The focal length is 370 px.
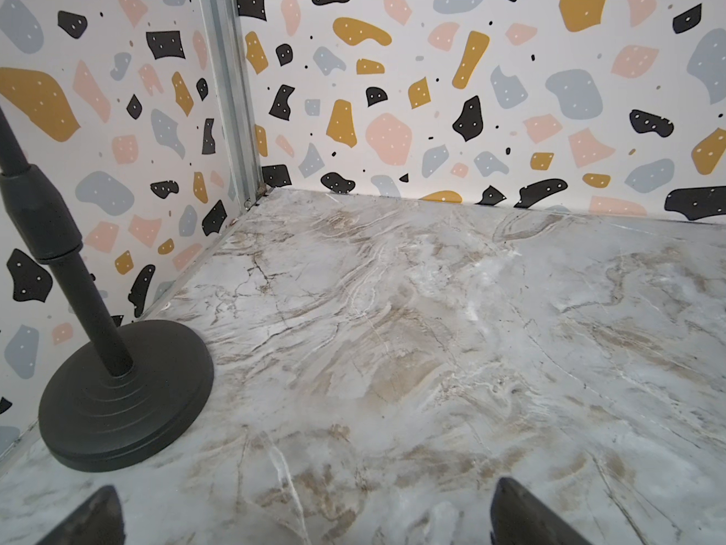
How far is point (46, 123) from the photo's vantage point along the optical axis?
26.1 centimetres

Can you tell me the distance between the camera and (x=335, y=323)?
0.985 feet

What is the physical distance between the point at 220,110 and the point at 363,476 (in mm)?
447

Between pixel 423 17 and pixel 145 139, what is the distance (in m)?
0.315

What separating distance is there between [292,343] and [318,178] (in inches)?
12.20

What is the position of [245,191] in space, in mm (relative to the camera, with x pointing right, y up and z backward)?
(-176, 110, -529)

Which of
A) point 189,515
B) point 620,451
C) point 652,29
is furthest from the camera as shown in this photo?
point 652,29

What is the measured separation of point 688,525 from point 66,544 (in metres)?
0.259

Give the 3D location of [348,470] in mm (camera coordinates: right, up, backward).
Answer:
(-9, -105, -206)

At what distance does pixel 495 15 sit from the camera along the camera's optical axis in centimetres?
40.7

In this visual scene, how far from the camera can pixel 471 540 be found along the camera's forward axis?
0.184m

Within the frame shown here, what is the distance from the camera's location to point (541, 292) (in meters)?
0.338

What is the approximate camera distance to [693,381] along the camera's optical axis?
0.881 ft

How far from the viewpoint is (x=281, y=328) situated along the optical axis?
0.294 m

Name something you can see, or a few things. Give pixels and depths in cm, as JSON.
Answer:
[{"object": "black stand", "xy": [125, 401], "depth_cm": 21.1}]

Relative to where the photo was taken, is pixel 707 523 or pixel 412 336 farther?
pixel 412 336

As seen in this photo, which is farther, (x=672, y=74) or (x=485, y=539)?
(x=672, y=74)

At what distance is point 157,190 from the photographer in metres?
0.382
